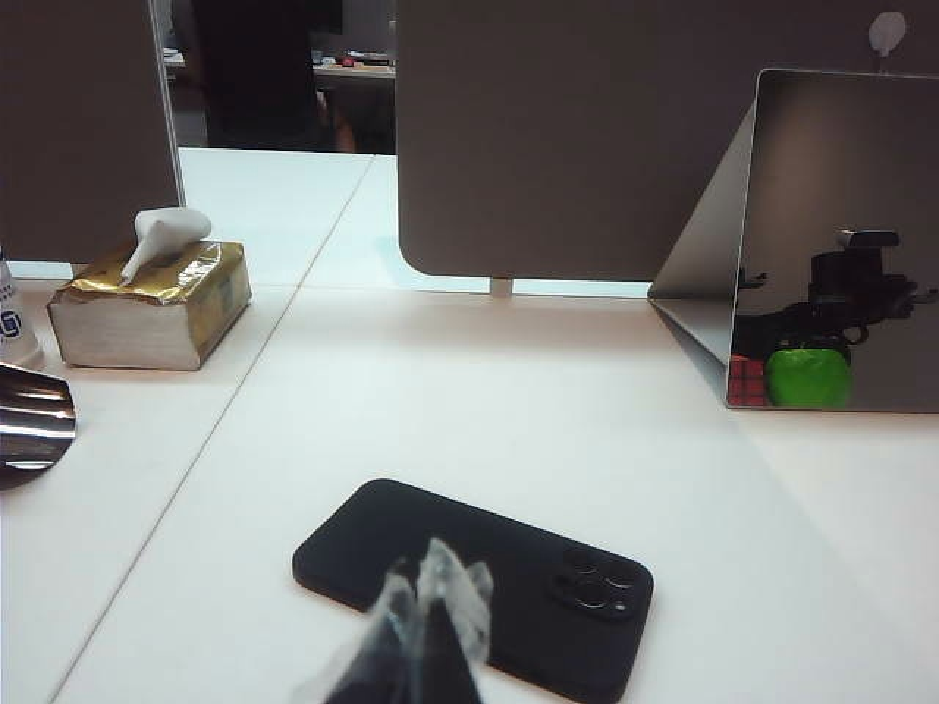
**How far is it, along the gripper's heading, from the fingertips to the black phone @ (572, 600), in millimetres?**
144 mm

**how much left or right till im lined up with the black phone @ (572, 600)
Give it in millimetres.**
right: 49 mm

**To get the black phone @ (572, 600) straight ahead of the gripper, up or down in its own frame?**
down

